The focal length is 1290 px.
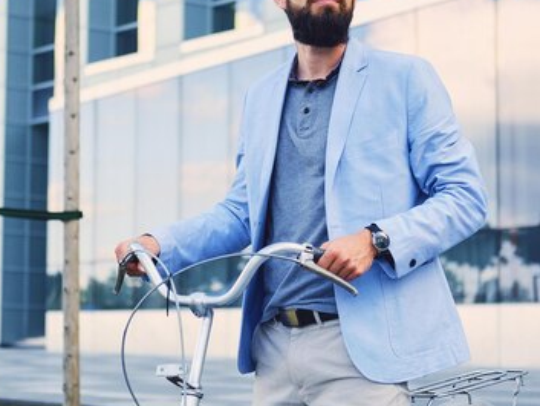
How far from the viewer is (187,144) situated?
31078 mm

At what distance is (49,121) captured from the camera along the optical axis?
36.7m

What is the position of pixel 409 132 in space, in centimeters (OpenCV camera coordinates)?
(37, -19, 349)

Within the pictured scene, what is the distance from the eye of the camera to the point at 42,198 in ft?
126

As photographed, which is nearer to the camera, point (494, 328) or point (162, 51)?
point (494, 328)

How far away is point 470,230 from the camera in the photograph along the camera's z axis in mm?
3447

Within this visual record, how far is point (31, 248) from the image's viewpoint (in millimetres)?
38200

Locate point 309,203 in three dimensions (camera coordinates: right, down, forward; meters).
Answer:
(0.11, 0.00, 3.51)

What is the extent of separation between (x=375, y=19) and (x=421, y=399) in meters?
22.5

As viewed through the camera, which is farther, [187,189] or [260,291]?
[187,189]

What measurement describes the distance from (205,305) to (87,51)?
32.2m

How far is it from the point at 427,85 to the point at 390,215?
0.37 metres

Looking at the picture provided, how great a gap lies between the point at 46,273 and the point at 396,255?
35.4 metres

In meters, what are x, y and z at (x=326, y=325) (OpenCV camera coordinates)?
(0.15, 0.32, 3.42)

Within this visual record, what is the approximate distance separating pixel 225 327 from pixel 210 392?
1312 centimetres

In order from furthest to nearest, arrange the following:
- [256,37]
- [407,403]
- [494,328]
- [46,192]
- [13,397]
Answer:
1. [46,192]
2. [256,37]
3. [494,328]
4. [13,397]
5. [407,403]

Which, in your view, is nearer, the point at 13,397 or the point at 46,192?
the point at 13,397

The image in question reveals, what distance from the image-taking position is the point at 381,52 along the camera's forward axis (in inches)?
141

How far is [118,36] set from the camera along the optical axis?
35180mm

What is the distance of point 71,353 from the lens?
8657 mm

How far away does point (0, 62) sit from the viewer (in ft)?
122

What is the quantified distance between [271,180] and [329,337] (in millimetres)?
476

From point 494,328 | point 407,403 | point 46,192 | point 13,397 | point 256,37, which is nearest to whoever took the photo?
point 407,403
